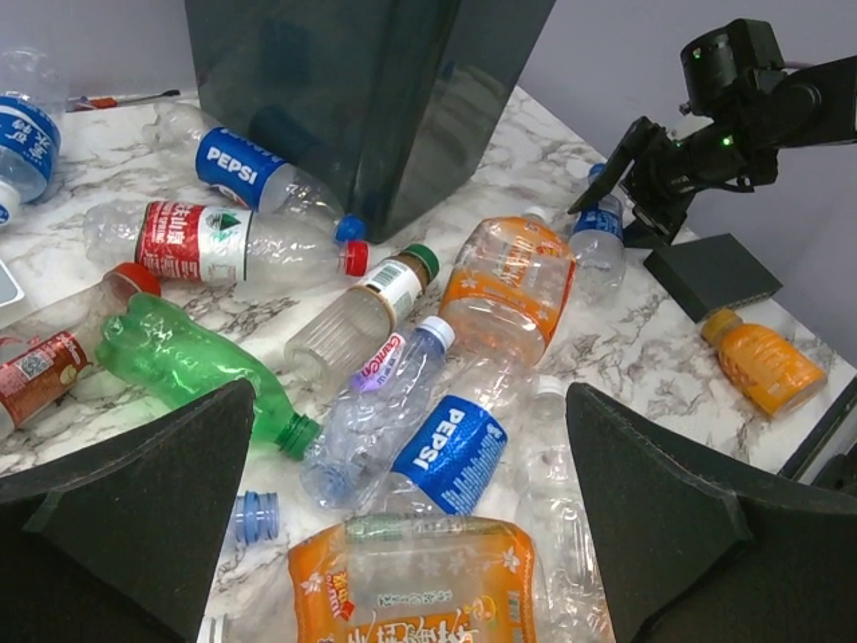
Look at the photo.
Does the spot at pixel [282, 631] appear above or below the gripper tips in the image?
below
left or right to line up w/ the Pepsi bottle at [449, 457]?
right
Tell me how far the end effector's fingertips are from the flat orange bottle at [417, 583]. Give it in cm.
around 19.1 centimeters
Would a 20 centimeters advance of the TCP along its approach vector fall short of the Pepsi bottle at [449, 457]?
no
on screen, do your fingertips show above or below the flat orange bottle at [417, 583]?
above
